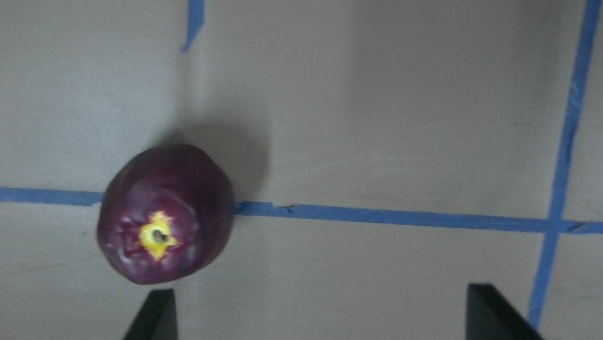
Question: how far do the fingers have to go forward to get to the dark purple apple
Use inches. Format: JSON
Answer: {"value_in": 3.3}

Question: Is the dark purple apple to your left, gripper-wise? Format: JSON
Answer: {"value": true}

